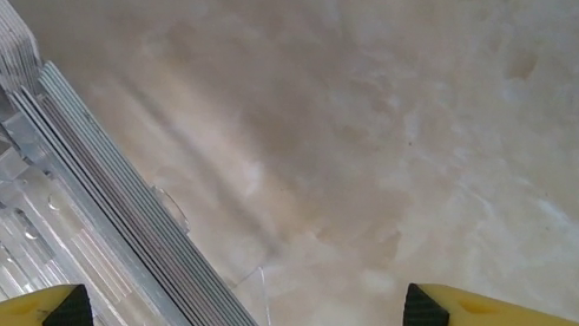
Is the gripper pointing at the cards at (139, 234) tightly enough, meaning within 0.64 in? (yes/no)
No
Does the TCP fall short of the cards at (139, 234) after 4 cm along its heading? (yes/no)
No
